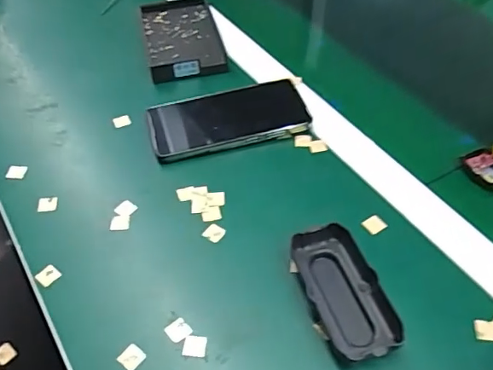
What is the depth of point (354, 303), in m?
0.356
